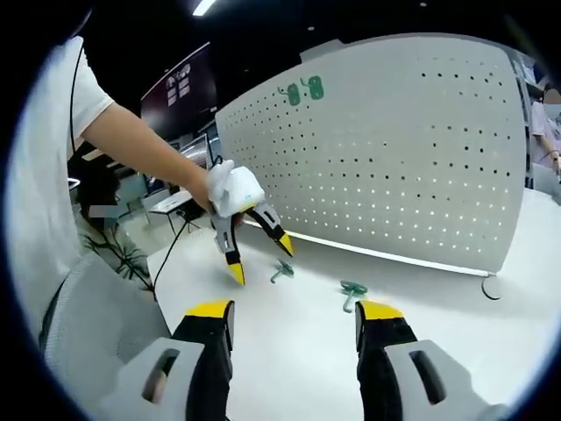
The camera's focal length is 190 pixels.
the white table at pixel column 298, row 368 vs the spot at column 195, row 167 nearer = white table at pixel column 298, row 368
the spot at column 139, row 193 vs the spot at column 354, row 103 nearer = spot at column 354, row 103
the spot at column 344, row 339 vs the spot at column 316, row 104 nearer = spot at column 344, row 339
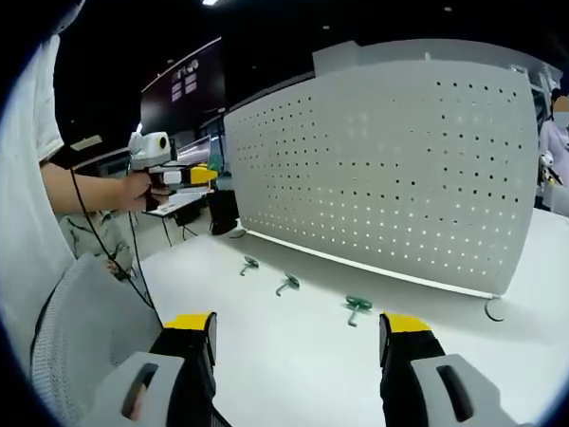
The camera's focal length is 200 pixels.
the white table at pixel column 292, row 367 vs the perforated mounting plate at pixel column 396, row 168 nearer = white table
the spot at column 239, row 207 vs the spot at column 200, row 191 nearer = spot at column 239, row 207
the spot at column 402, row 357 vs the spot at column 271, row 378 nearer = spot at column 402, row 357
